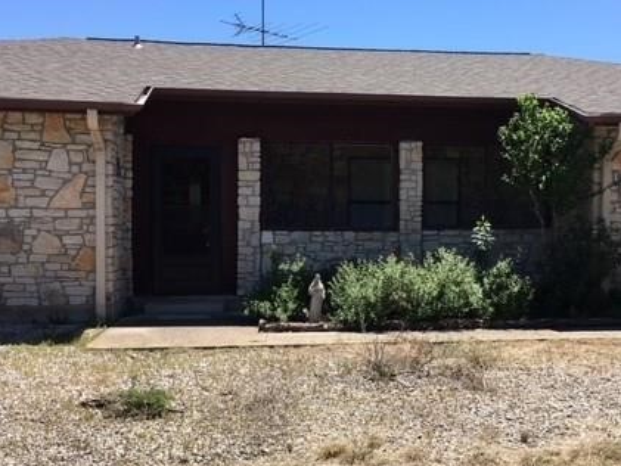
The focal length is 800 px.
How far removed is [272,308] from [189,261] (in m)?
2.63

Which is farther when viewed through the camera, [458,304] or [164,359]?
[458,304]

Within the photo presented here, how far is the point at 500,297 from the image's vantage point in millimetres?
10948

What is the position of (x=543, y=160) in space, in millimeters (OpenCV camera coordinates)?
(3376, -1059, 11486)

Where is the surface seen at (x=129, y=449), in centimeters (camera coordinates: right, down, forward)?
(-123, 147, 549)

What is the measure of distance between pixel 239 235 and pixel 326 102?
2.47 m

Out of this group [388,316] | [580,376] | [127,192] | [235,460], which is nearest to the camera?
[235,460]

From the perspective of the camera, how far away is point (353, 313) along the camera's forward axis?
1041cm

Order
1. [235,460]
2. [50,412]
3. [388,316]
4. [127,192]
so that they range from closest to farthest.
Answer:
[235,460] < [50,412] < [388,316] < [127,192]

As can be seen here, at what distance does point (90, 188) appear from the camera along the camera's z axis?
36.7 feet

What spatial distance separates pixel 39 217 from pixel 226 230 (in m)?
3.02

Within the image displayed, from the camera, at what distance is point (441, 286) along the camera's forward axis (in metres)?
10.8

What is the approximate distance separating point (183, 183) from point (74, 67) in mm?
2606

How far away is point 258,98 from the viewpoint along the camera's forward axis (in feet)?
40.0

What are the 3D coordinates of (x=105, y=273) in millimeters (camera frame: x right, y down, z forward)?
(-2816, 562, 11183)

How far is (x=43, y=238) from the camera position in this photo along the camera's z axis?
1121 cm

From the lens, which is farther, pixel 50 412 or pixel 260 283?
pixel 260 283

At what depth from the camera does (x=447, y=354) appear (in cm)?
862

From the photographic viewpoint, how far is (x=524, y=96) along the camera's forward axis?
12.0 m

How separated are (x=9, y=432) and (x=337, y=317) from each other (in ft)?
17.6

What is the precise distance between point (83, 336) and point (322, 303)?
10.1 ft

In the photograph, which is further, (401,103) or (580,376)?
(401,103)

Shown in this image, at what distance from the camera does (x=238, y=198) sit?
502 inches
